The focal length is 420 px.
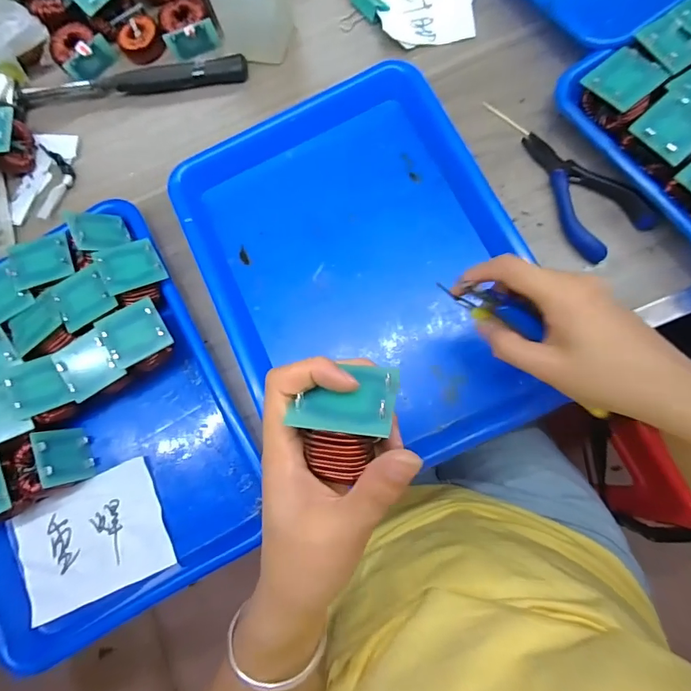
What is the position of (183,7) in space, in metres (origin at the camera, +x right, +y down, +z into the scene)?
(-0.165, -0.344, 0.426)

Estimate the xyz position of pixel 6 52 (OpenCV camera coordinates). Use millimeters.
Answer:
(-338, -292, 418)

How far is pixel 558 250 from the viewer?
36.0 centimetres

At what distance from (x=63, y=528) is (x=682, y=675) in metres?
0.444

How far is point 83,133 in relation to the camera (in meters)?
0.436

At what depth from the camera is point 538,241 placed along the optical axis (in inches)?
14.28

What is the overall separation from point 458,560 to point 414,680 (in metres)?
0.124

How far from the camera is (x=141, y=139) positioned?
436 millimetres

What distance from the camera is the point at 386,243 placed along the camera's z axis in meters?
0.375

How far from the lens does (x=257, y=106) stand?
1.470ft

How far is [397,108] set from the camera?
1.234 feet

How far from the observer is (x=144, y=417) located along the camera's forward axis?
379 millimetres

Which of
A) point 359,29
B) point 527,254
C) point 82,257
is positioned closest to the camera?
point 527,254

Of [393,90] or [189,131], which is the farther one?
[189,131]

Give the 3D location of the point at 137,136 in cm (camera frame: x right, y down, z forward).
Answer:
(-21.7, -21.8, 43.6)

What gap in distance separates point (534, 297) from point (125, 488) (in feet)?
1.161

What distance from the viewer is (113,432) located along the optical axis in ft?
1.255

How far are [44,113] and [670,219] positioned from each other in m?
0.611

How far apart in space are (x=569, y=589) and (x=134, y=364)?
0.380 meters

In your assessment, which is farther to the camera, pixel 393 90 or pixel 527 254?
pixel 393 90

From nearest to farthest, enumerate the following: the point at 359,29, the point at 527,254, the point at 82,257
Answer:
the point at 527,254, the point at 82,257, the point at 359,29

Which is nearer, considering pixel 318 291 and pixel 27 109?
pixel 318 291
